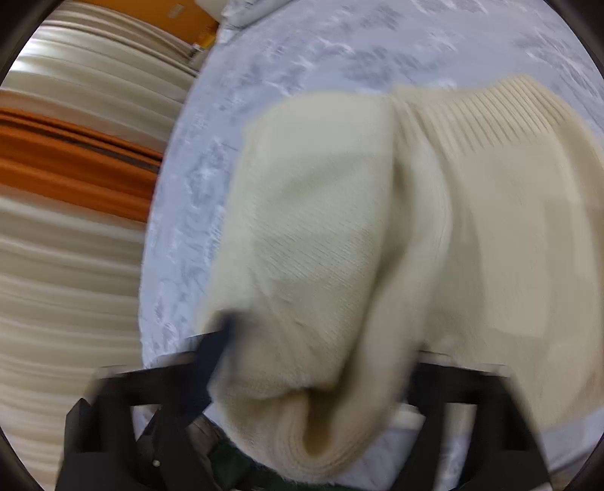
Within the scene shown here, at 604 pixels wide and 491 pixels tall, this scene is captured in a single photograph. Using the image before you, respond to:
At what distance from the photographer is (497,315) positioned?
0.358ft

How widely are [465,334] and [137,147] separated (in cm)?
149.4

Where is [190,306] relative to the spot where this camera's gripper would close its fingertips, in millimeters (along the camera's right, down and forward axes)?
(-177, 45, 202)

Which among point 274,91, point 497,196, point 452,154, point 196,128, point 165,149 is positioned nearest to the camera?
point 497,196

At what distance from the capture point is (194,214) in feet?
1.209

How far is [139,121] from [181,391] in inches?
64.58

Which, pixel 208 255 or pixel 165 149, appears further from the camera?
pixel 165 149

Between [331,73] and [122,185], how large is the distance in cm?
130.2

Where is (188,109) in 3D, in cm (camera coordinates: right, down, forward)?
(-37.7, -47.3, 59.0)

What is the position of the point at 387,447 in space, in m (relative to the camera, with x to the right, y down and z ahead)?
(0.070, 0.162, 0.136)

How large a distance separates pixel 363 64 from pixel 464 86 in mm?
135

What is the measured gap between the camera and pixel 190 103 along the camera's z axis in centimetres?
60.0

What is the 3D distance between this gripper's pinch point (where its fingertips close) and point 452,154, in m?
0.160

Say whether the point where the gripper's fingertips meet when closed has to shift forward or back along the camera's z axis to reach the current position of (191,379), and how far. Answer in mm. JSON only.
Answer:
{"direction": "back", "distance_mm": 64}

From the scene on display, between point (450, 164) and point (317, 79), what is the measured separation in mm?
227

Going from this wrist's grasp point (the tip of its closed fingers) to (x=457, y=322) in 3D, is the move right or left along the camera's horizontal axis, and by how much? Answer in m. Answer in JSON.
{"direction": "right", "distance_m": 0.099}

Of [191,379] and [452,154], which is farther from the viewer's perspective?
[452,154]

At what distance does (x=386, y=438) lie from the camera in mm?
139

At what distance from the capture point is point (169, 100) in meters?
1.171

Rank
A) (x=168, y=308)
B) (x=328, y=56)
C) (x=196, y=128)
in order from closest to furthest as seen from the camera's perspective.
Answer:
1. (x=328, y=56)
2. (x=168, y=308)
3. (x=196, y=128)

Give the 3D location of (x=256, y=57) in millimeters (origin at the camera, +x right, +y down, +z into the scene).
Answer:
(-110, -462, 397)

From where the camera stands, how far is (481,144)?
0.128 m

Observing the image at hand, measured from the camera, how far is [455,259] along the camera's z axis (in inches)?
5.15

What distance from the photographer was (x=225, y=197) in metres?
0.319

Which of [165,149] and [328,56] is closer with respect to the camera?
[328,56]

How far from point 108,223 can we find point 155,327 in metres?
0.910

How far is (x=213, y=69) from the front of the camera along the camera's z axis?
0.579 metres
